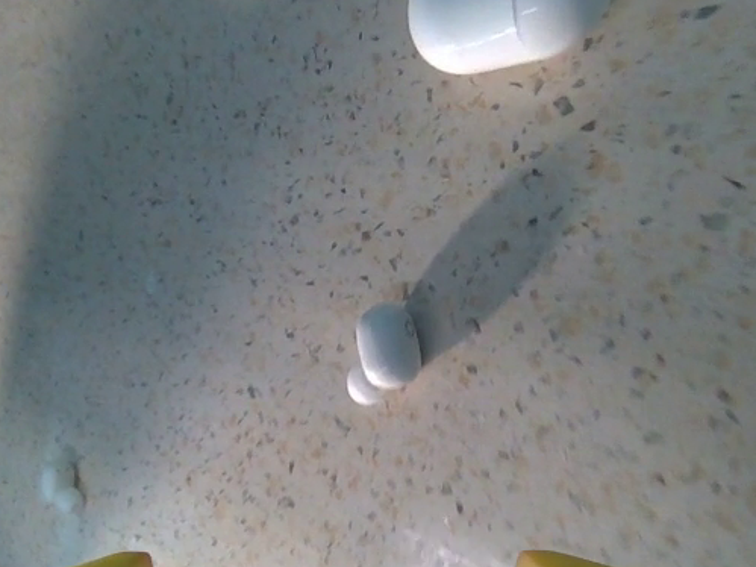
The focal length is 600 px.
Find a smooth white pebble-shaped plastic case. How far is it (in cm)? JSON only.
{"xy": [462, 31], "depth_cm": 12.4}
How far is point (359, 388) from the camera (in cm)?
15.8
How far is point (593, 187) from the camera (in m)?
0.125
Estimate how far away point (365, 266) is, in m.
0.166
